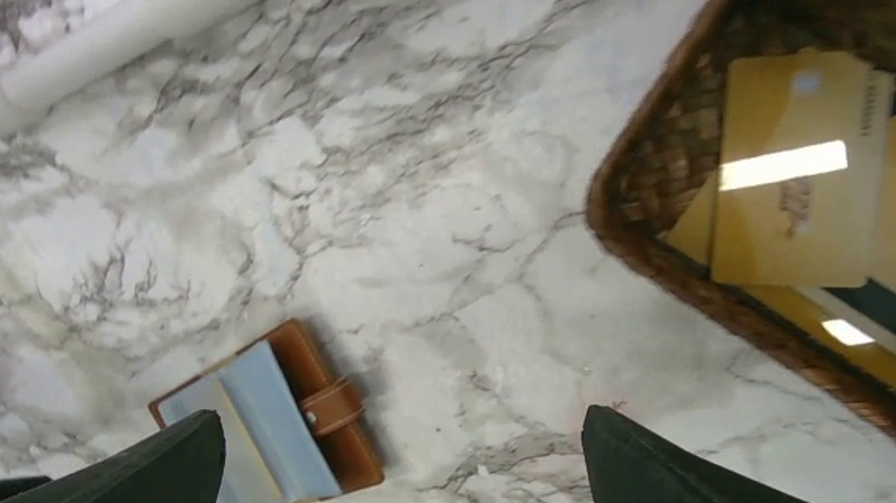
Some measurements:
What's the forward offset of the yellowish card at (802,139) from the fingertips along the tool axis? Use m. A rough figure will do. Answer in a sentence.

The axial distance from the jaws to the yellowish card at (802,139) is 0.12 m.

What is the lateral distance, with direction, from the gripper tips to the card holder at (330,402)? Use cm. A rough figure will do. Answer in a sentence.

The off-center distance of the card holder at (330,402) from the gripper centerline is 4 cm to the left.

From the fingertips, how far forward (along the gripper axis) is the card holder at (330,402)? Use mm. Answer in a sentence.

The forward offset of the card holder at (330,402) from the gripper's fingertips along the gripper's axis is 104 mm.

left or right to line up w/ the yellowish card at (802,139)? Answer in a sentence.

To line up with the yellowish card at (802,139), the gripper must shift right.

